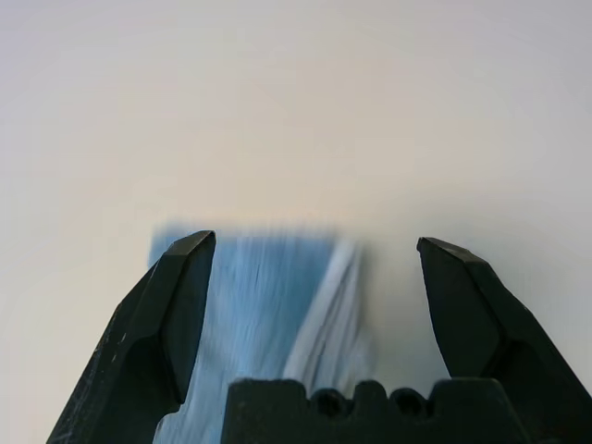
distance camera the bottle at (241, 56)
Not visible
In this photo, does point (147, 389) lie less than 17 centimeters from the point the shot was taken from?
Yes
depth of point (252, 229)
21.8 centimeters
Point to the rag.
(269, 306)
